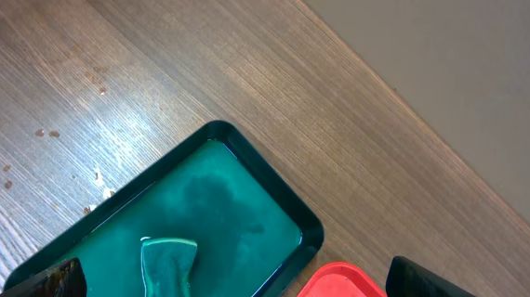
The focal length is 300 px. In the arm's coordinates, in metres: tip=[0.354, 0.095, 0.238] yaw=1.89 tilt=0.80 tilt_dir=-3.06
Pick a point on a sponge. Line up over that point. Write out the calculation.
Sponge: at (167, 251)
Going straight down, the gripper lands at: (182, 268)
Gap right in the image ≈ -0.015 m
Gap up in the image ≈ 0.015 m
Image right, in the arm's axes = (cos(yaw), sin(yaw)) = (cos(1.89), sin(1.89)) = (-0.314, 0.949)
Image up, in the arm's axes = (-sin(yaw), cos(yaw)) = (-0.949, -0.314)
Move = gap right × image right + gap up × image up = -0.015 × (-0.314, 0.949) + 0.015 × (-0.949, -0.314) = (-0.010, -0.019) m
Target = tip + move = (0.354, 0.095) + (-0.010, -0.019) = (0.344, 0.076) m
Distance to move = √((-0.010)² + (-0.019)²) = 0.021 m
Lined up before moving (within 0.02 m)? 0.021 ≥ 0.02, so no
